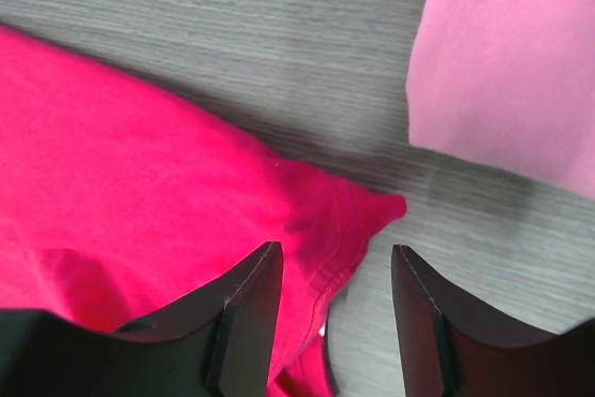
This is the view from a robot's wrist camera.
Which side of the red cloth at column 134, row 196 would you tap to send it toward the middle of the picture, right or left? left
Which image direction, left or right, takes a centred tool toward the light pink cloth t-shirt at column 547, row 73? right
